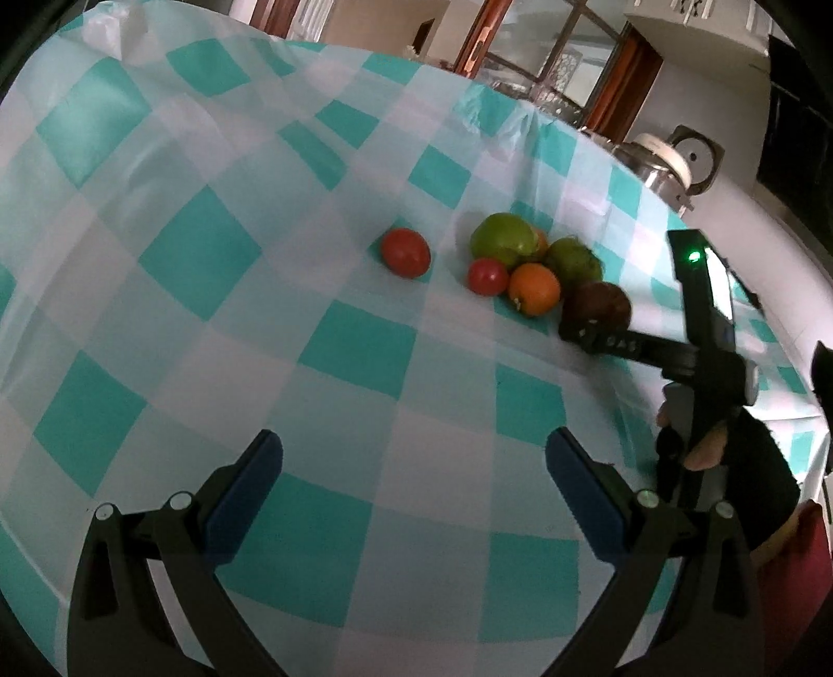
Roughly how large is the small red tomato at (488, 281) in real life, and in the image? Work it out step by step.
Physical size ≈ 3.0 cm
Edge pixels: (488, 258), (488, 296)
Size in the image = 296 - 258 = 38 px
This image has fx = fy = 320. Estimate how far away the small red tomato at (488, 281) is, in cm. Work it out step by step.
Distance from the camera = focal length · physical size / size in the image = 320 · 3.0 / 38 = 25.3 cm
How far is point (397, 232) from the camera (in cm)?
23.0
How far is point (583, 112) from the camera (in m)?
1.10
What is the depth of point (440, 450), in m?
0.15
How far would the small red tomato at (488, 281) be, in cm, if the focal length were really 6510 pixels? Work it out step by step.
Distance from the camera = focal length · physical size / size in the image = 6510 · 3.0 / 38 = 513.9 cm
